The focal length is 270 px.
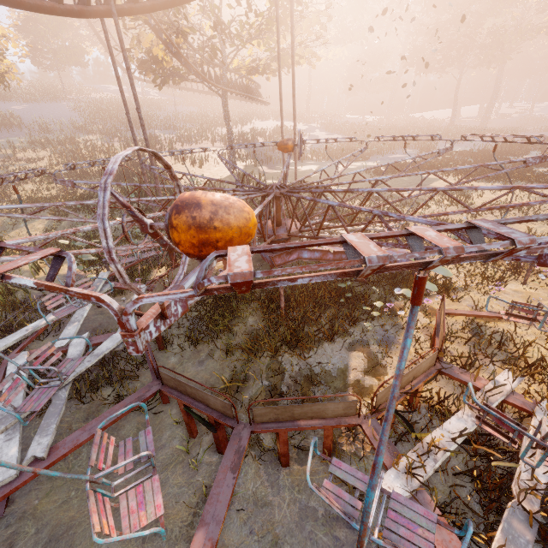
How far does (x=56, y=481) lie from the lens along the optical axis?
4.61 meters

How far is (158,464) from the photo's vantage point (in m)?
4.82

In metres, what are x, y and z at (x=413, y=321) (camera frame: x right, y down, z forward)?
(0.66, 0.23, 1.31)

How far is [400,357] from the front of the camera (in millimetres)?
1300

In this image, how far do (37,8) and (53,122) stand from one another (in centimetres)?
3500

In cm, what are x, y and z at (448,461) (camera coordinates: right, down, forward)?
(246, 265, 386)

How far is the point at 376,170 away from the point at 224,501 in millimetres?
22812

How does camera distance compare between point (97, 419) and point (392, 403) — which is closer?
point (392, 403)

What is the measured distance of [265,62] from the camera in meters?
23.0

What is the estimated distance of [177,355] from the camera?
7.12m

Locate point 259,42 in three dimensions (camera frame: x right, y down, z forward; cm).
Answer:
(-119, -1844, 2181)

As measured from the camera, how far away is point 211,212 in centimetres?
167

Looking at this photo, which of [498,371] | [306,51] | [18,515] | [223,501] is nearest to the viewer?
[223,501]

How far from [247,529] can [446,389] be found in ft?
13.4

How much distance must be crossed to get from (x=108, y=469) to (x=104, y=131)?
40.4 metres

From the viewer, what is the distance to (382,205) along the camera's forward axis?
218 inches

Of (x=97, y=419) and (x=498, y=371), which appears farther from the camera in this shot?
(x=498, y=371)

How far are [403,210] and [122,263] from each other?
13109 mm

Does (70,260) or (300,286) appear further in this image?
(300,286)

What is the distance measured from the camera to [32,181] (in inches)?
834

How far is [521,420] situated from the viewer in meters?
4.15

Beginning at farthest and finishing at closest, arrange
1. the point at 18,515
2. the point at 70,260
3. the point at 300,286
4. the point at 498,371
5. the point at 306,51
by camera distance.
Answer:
the point at 306,51
the point at 300,286
the point at 498,371
the point at 18,515
the point at 70,260

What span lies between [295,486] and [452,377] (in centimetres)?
305
